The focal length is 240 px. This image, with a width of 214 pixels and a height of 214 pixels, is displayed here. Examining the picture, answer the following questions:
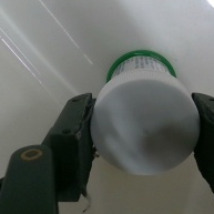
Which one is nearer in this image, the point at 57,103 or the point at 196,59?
the point at 196,59

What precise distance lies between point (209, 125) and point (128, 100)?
28mm

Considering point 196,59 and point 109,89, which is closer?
point 109,89

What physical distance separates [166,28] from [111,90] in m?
0.07

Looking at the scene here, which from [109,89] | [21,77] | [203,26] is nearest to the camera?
[109,89]

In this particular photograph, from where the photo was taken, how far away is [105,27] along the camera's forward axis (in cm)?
12.6

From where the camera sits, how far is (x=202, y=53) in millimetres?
126

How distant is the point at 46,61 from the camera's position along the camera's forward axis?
0.14 metres

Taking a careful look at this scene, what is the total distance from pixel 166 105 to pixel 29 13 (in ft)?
0.31

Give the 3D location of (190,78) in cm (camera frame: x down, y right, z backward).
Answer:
(-1.6, 4.7, -13.2)

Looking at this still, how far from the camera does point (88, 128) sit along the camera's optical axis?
0.266 ft

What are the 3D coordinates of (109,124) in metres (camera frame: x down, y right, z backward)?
(0.005, 0.001, -0.076)

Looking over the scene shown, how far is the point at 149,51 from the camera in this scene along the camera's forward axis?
128 millimetres

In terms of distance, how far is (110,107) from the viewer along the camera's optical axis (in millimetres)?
75

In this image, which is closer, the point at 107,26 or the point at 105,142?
the point at 105,142

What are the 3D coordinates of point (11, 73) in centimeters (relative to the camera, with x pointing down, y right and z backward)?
(-1.9, -5.4, -14.1)

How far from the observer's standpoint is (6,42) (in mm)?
136

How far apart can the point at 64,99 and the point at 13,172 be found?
3.35 inches

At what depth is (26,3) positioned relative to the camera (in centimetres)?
12.6

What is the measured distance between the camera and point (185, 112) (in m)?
0.07

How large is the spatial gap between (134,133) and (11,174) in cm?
3.6

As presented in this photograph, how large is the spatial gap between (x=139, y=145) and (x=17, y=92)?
9.5 cm

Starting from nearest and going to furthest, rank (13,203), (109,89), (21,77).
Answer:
1. (13,203)
2. (109,89)
3. (21,77)
